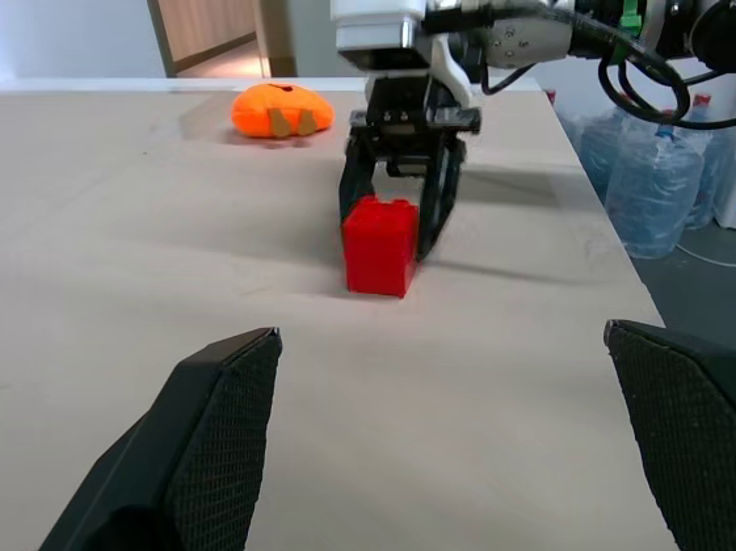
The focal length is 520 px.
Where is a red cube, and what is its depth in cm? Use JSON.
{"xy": [379, 244], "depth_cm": 24.5}
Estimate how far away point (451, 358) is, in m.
0.225
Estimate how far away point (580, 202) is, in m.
0.367
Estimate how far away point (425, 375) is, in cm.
21.6
